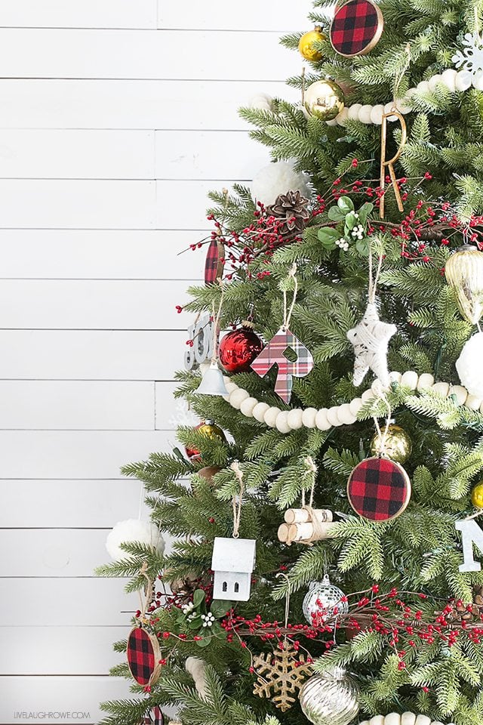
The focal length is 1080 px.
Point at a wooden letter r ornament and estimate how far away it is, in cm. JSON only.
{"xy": [392, 160], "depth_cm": 166.3}
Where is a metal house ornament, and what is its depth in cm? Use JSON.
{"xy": [234, 557], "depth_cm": 168.3}
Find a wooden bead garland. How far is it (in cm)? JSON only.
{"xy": [403, 103], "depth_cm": 169.8}
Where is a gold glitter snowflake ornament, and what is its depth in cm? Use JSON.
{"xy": [281, 676], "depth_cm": 169.1}
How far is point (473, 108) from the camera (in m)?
1.670
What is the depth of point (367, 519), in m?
1.611
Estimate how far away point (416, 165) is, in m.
1.695
